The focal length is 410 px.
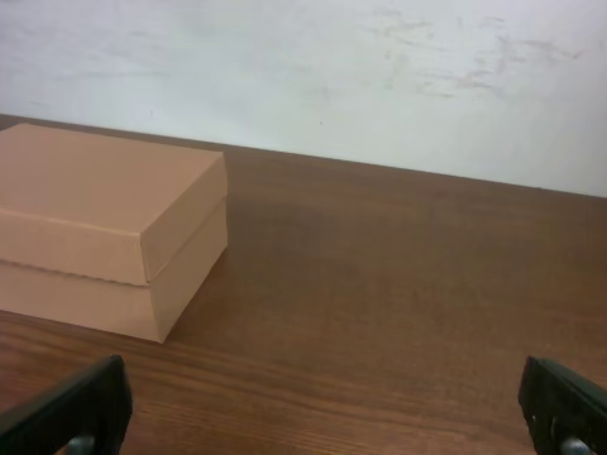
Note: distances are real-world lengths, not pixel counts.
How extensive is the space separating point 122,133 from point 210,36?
216 millimetres

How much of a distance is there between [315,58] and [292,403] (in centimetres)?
44.9

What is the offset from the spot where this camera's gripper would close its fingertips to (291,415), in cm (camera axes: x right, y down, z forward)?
(-1.3, 8.7, 17.2)

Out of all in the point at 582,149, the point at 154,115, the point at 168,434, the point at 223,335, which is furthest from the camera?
the point at 154,115

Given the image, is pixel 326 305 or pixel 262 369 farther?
pixel 326 305

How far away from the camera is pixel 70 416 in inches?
2.98

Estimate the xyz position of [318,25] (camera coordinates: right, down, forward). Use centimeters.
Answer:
(2.0, -26.5, 53.5)

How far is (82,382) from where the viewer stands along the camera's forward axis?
8.0cm

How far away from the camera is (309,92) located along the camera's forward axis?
0.584 m

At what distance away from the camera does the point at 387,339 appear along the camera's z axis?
0.325m

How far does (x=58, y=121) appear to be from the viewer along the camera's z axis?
68.6 cm

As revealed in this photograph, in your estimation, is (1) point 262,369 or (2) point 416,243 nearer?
(1) point 262,369

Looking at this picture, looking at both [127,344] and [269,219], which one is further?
[269,219]

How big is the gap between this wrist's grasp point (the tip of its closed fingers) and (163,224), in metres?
0.213

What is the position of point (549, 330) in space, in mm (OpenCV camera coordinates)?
(214, 90, 342)

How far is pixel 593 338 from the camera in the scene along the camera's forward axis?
33.6 centimetres

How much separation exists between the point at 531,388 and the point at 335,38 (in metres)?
0.533

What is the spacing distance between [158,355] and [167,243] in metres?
0.084

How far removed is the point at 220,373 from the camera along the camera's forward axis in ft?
0.959

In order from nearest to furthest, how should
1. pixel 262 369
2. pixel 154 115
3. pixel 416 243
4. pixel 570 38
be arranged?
pixel 262 369 < pixel 416 243 < pixel 570 38 < pixel 154 115

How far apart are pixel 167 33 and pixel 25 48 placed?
23.2cm

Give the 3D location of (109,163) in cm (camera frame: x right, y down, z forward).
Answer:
(-15.2, -5.0, 33.2)

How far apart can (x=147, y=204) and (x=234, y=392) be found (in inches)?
5.51

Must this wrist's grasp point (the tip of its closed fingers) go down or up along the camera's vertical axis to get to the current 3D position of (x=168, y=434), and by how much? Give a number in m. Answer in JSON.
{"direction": "down", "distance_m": 0.091}

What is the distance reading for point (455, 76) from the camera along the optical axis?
20.90 inches

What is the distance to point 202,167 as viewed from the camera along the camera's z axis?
0.335m

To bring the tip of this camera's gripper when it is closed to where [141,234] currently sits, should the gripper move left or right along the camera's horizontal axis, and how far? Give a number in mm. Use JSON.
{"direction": "left", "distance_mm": 104}
